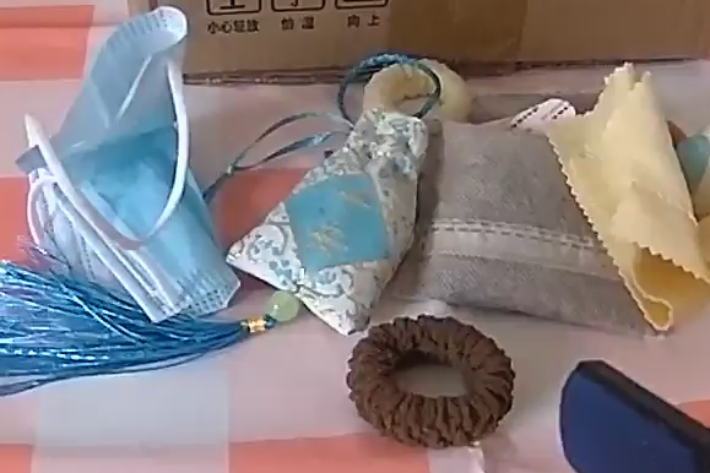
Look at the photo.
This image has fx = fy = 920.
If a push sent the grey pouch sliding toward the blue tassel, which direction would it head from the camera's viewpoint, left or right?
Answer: left
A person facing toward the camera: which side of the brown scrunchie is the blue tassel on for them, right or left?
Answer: right
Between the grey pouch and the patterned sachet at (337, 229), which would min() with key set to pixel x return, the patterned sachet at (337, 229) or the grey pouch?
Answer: the patterned sachet
